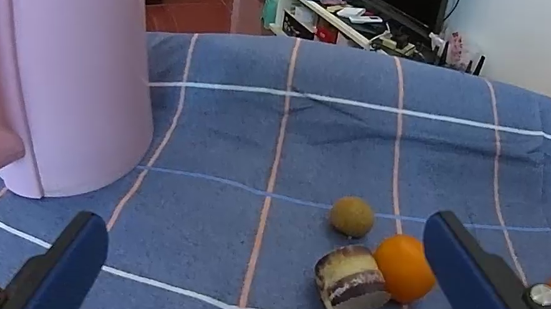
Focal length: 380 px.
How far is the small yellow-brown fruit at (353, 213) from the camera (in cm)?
22.8
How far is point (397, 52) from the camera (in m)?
1.40
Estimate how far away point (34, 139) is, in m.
0.20
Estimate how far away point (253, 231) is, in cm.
22.1
